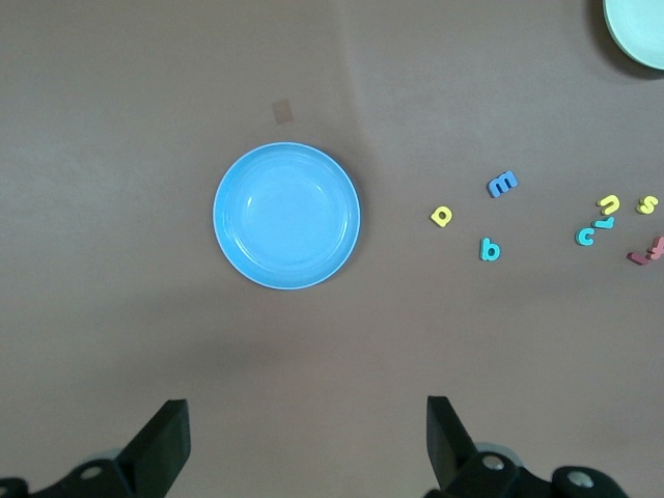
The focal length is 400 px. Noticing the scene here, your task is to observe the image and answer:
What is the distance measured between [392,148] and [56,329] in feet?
1.822

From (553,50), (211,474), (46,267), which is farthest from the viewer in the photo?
(211,474)

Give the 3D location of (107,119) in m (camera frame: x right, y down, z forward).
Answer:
(-0.312, -0.183, 0.545)

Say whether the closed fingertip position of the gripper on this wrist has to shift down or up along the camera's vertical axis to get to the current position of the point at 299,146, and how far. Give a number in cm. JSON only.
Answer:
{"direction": "up", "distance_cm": 20.3}

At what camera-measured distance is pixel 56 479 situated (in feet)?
2.052

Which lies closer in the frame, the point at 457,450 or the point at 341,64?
the point at 457,450

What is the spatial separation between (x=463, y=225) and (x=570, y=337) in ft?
0.776

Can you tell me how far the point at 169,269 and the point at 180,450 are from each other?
0.473 meters

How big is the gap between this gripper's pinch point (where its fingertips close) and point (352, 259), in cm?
41.5

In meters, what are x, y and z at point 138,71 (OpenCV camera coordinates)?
(-0.264, -0.245, 0.536)

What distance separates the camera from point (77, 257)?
22.58 inches

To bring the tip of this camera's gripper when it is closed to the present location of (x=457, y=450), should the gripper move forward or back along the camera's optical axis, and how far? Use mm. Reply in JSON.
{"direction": "back", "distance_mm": 50}

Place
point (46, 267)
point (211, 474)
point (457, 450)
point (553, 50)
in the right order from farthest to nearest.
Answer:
1. point (211, 474)
2. point (46, 267)
3. point (553, 50)
4. point (457, 450)

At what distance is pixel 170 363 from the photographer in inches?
23.54

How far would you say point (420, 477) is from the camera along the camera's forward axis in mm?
627

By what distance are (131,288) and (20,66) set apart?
0.329m

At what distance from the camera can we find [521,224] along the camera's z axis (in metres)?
0.568

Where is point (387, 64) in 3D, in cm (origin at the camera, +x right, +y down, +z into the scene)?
(7.0, -25.3, 53.5)

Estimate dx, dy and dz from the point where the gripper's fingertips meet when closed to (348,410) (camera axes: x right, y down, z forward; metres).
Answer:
(0.030, 0.176, 0.445)

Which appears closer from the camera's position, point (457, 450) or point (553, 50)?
point (457, 450)

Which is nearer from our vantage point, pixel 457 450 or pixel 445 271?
pixel 457 450

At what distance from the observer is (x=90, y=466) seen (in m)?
0.104

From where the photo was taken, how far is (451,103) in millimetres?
543

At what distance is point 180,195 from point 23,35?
0.285 metres

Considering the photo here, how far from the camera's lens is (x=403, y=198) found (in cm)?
56.2

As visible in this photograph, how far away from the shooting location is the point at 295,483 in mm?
628

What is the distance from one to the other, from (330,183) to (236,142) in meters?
0.141
